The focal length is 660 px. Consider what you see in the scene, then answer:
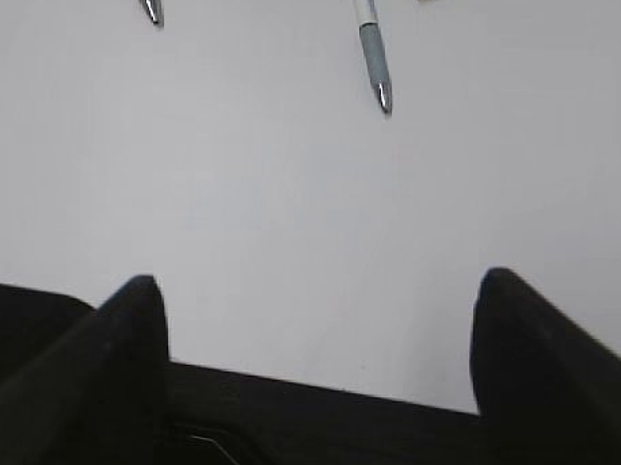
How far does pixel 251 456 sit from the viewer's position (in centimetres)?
99.4

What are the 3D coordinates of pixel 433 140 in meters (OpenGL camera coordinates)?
(0.068, 0.051, -0.366)

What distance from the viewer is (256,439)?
1022 millimetres

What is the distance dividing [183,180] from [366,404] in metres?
0.154

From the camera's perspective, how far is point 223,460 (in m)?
0.934

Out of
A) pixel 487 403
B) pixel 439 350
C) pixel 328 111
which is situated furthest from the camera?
pixel 328 111

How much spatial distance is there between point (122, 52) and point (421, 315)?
227 millimetres

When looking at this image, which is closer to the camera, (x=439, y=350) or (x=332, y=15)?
(x=439, y=350)

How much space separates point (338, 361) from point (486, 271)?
90 mm

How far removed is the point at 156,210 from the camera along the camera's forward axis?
36.5 centimetres

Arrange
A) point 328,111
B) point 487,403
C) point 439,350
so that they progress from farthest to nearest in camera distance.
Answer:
1. point 328,111
2. point 439,350
3. point 487,403

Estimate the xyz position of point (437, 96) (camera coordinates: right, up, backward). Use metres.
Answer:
(0.072, 0.077, -0.372)

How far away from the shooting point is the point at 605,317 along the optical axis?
34.0cm

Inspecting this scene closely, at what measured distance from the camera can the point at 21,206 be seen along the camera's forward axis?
1.213ft

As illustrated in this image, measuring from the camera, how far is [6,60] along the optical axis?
0.390 metres

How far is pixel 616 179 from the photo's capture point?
0.356 m

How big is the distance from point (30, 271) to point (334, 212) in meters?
0.164

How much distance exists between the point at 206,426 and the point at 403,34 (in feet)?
2.528

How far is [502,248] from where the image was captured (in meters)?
0.351

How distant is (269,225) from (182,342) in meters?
0.074

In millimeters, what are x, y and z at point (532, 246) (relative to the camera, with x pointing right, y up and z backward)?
(117, -7, -350)

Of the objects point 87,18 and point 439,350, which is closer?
point 439,350

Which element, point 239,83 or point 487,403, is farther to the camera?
point 239,83
